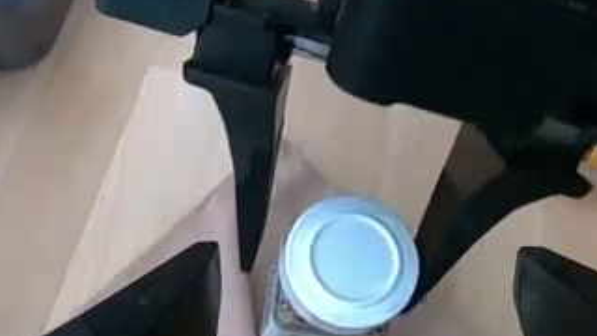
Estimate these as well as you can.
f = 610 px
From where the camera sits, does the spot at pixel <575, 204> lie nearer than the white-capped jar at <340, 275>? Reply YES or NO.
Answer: NO
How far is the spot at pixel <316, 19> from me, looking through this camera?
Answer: 7.1 inches
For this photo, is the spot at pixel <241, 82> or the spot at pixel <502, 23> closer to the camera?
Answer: the spot at pixel <502, 23>
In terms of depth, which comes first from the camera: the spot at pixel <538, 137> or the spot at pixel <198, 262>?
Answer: the spot at pixel <198, 262>
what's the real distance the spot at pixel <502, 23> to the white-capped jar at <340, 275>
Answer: 4.1 inches
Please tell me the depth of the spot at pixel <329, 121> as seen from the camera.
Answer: 13.4 inches
